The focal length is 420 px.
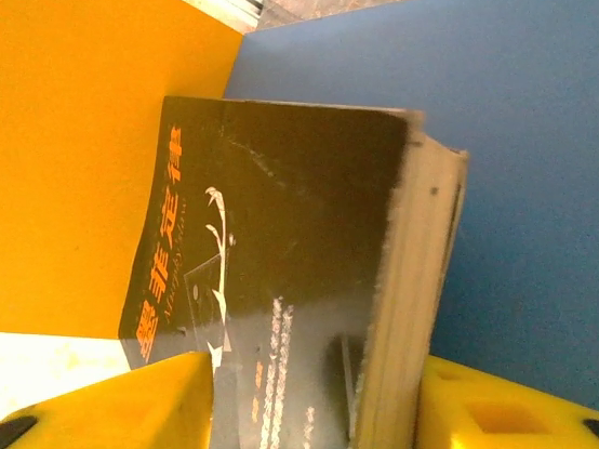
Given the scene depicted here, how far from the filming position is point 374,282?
64mm

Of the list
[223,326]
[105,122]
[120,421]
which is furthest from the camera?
[105,122]

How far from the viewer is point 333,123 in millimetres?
76

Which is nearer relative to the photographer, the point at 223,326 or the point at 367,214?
the point at 367,214

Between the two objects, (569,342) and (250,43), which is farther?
(250,43)

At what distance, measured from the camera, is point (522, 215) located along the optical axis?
0.094m

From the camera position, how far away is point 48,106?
208mm

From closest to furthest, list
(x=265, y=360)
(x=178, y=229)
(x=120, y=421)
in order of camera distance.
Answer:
(x=120, y=421)
(x=265, y=360)
(x=178, y=229)

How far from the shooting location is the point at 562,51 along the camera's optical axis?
0.094 metres

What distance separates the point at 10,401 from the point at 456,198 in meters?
0.762

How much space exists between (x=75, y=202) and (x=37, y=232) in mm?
23

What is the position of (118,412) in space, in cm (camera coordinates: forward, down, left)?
(7.0, 3.1, 3.0)

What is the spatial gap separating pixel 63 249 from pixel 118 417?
19.0 centimetres

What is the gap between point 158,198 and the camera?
0.216 meters

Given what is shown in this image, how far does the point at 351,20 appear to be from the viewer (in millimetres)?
164

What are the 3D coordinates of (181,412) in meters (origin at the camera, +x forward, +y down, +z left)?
(0.072, 0.032, 0.020)

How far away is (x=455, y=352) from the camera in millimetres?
100

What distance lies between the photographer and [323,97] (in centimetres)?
16.7

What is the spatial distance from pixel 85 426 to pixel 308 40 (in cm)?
17.0

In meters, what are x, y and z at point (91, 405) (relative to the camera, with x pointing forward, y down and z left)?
(0.070, 0.030, 0.034)

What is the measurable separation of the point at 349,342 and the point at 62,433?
0.044 m

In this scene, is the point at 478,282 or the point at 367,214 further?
the point at 478,282

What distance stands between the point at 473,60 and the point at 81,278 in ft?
0.730
